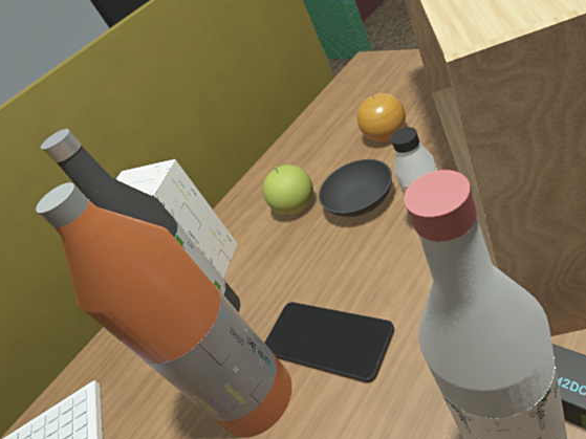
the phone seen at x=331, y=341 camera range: 549 millimeters.
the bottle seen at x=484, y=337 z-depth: 251 millimeters.
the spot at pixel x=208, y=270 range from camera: 610 millimeters.
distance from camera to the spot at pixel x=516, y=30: 266 millimeters.
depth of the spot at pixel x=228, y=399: 473 millimeters.
